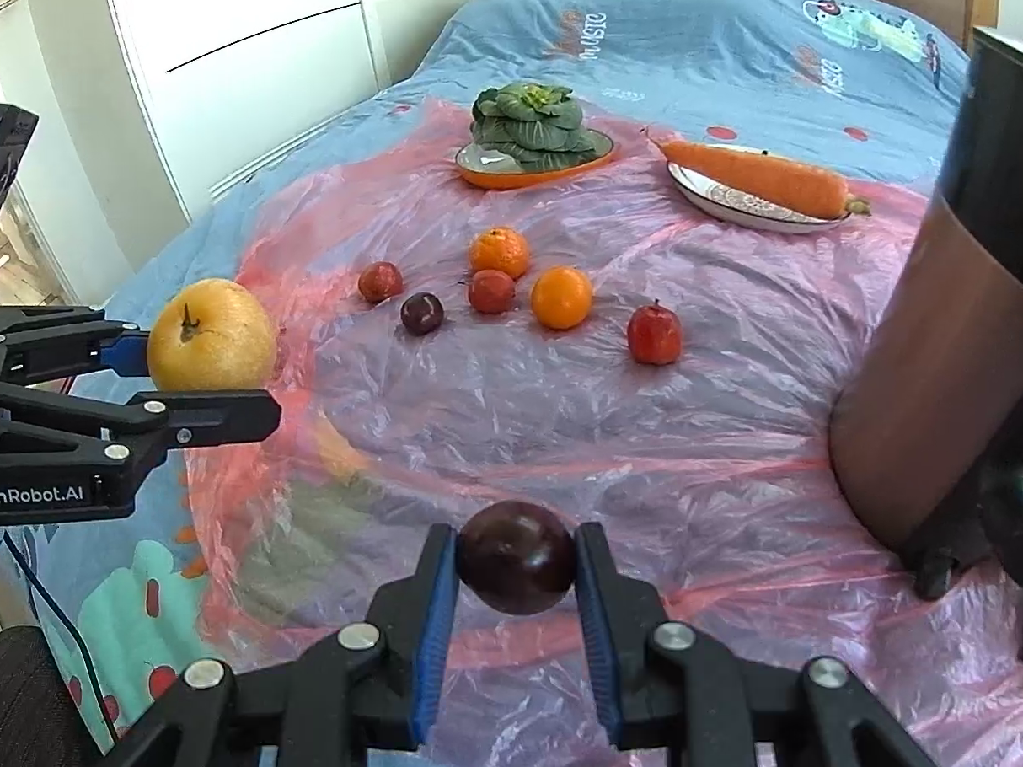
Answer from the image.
Prompt: How wide is the red apple at column 652, row 330 from the gripper's point of view? Tell me briefly.
Response: Something like 1.3 in.

Prompt: distance from camera to the red apple at column 652, row 330? Tell me briefly.
Response: Looks like 11.4 in.

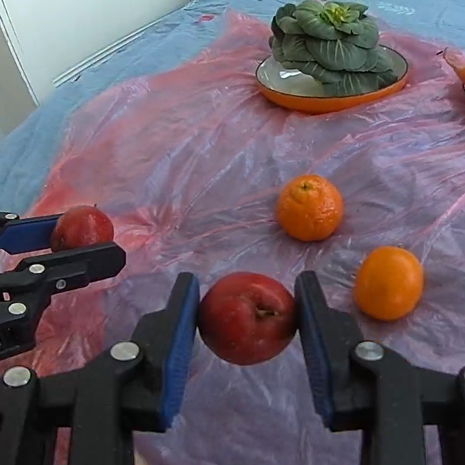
Prompt: How wide is the small orange at column 310, row 208 from the gripper's point of view? Tell me briefly.
Response: Something like 1.7 in.

Prompt: distance from camera to the small orange at column 310, row 208? Tell me briefly.
Response: Looks like 9.0 in.

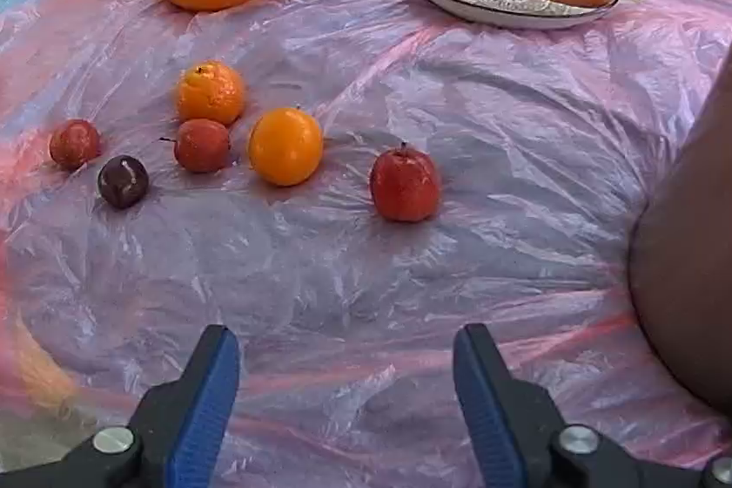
Prompt: distance from camera to the red apple at column 406, row 189? Tell me briefly.
Response: Looks like 9.7 in.

